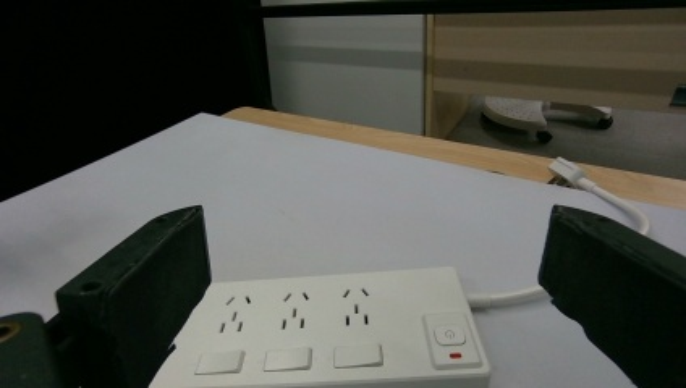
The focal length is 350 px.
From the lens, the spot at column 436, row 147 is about 0.508 meters away.
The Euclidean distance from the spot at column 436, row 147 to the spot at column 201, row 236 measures 0.460 meters.
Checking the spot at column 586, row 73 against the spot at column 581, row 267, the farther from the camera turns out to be the spot at column 586, row 73.
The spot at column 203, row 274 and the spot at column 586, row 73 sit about 1.491 meters from each other.
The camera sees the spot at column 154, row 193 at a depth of 0.458 meters.
